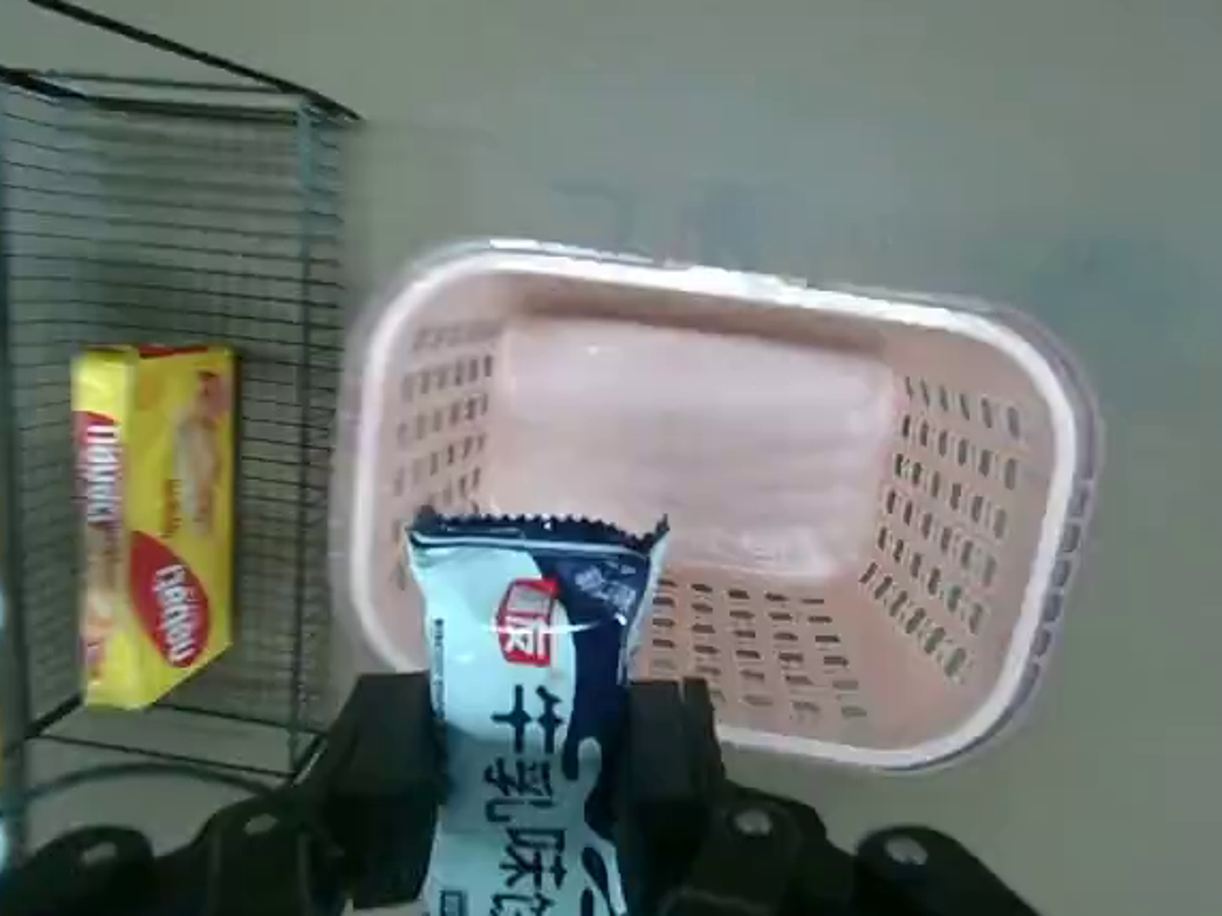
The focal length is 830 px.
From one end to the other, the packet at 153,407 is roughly 8 inches.
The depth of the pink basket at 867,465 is 19 inches.
